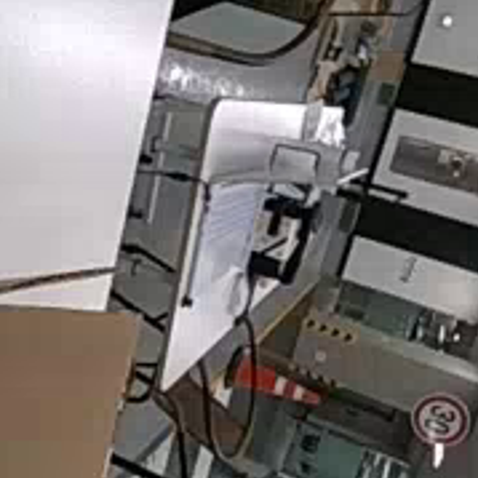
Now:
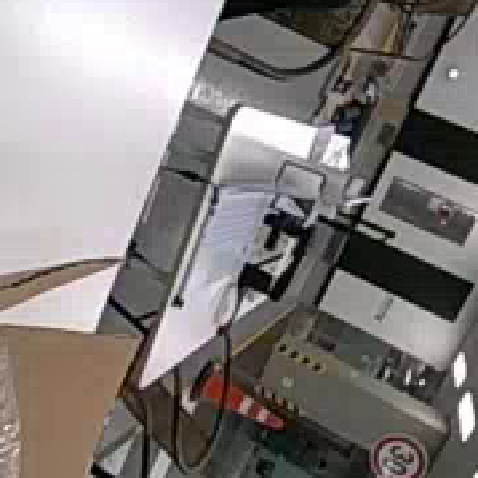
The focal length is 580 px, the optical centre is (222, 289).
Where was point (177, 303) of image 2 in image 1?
[186, 302]
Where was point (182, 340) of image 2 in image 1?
[199, 336]
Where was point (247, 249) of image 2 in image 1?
[250, 238]
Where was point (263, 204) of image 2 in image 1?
[259, 191]
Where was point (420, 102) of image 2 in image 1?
[417, 56]
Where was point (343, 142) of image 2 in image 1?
[335, 114]
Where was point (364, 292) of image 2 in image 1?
[386, 255]
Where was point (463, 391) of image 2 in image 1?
out of view
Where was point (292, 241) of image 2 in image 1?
[295, 223]
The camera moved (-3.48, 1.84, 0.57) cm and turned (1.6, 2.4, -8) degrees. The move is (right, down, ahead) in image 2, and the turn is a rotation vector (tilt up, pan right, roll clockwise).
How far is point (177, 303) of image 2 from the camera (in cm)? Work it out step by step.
Same point in image 1: (186, 302)
Lens distortion: small
Without the rotation = (186, 302) rotated by (-1.6, -2.4, 8) degrees = (159, 311)
Shift in x = 159 - 177 = -18 px
Pixels from centre = 159 - 222 = -63 px
Depth = (focal length * move right - pixels from centre * move ahead) / shift = (580 * (-3.48) - (-63) * 0.57) / (-18) = (-2018.4 - (-35.91)) / (-18) = -1982.49 / (-18) = 110.1 cm
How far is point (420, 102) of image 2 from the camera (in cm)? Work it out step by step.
Same point in image 1: (417, 56)
Lens distortion: small
Without the rotation = (417, 56) rotated by (-1.6, -2.4, 8) degrees = (417, 105)
Shift in x = 417 - 420 = -3 px, too small to triangulate
Depth by eye ~ 924.7 cm
